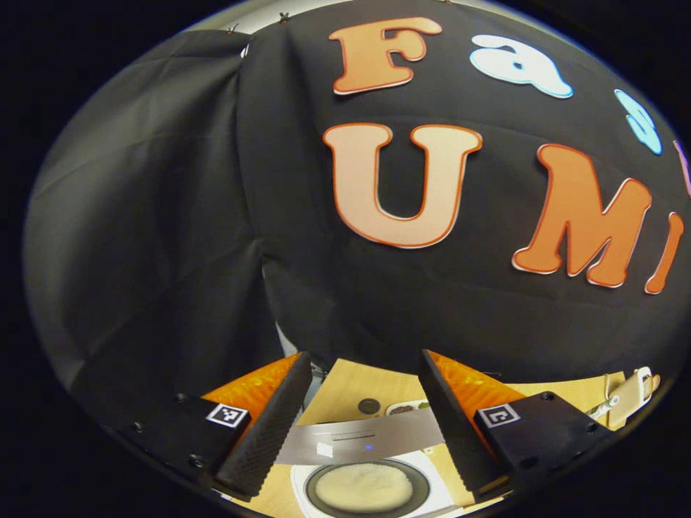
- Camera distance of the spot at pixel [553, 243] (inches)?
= 11.1
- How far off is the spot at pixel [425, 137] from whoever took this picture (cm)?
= 31.0
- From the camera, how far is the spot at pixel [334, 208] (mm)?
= 468
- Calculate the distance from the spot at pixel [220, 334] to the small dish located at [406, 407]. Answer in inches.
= 21.9
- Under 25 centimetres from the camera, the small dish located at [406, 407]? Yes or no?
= no
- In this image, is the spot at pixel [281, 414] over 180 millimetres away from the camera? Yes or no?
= no
